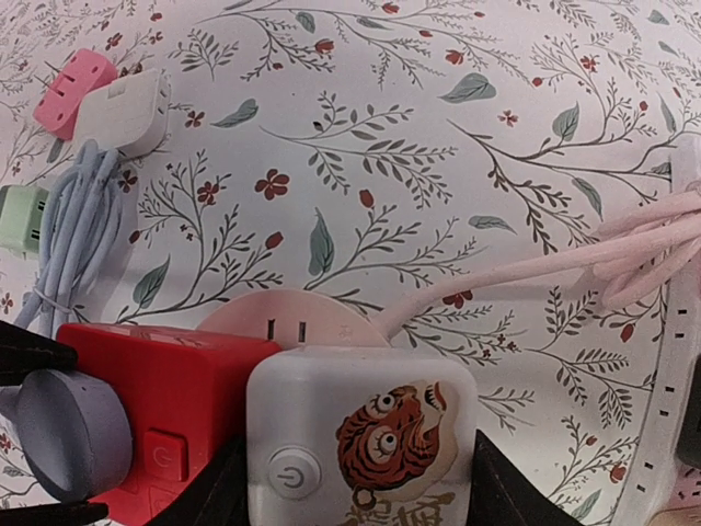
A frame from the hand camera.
Query: Looking at this photo, what's the depth of the point at (x=230, y=114)?
Result: 0.193 metres
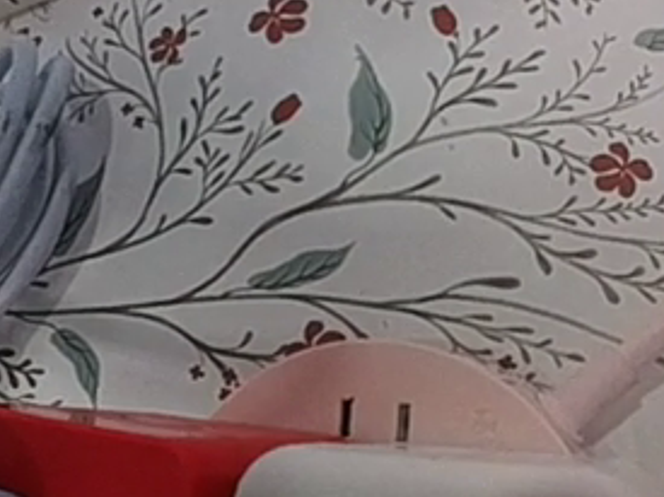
Query: Looking at this photo, what's the depth of the point at (x=503, y=37)?
Result: 0.209 metres
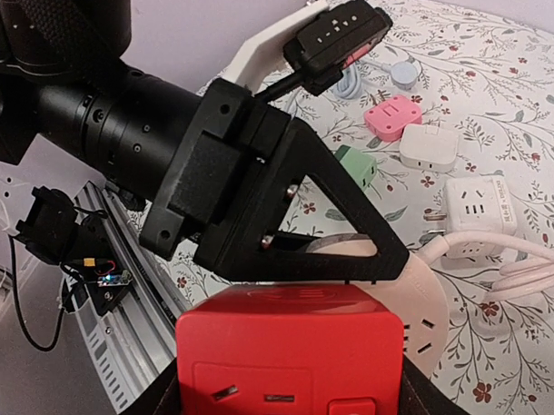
Query: Looking at this photo, what's the depth of the point at (x=400, y=324)?
Result: 0.073 metres
